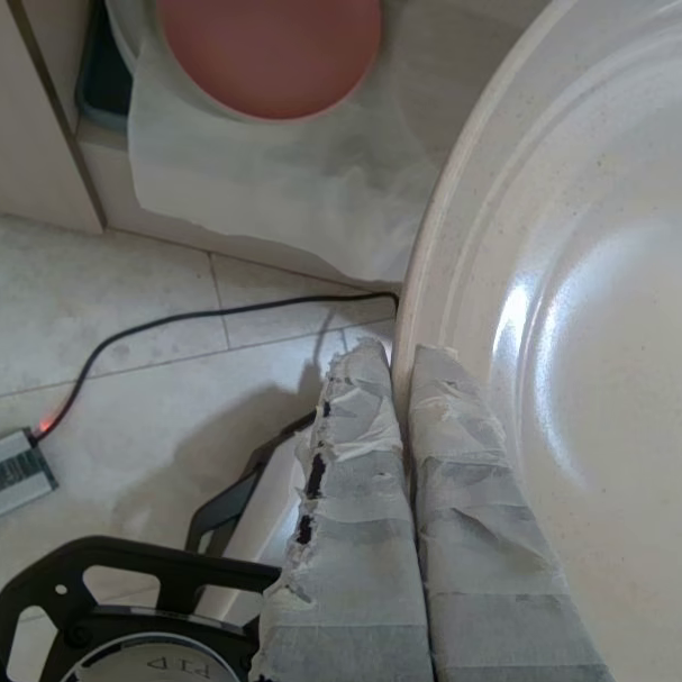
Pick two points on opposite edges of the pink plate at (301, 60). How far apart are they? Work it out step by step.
Real size ≈ 17.8 cm
Edge pixels: (176, 60), (375, 60)
Size in the image = 375 − 176 = 199 px
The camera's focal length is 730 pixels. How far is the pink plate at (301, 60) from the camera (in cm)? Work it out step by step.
Depth = focal length × real size ÷ size in the image = 730 × 17.8 ÷ 199 = 65.3 cm
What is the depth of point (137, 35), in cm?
62.5
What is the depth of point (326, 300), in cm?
118.3
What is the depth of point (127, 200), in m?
0.895
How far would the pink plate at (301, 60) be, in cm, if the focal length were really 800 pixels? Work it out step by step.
Depth = focal length × real size ÷ size in the image = 800 × 17.8 ÷ 199 = 71.6 cm
